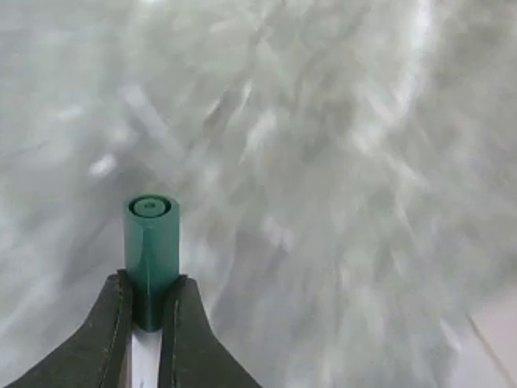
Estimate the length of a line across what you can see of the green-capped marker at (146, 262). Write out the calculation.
True size ≈ 1.2 cm
Opposite edges: (127, 262), (178, 263)
Size in the image = √((178 − 127)² + (263 − 262)²) = 51 px
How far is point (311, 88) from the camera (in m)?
0.155
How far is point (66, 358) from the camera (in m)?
0.092
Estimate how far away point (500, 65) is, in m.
0.153
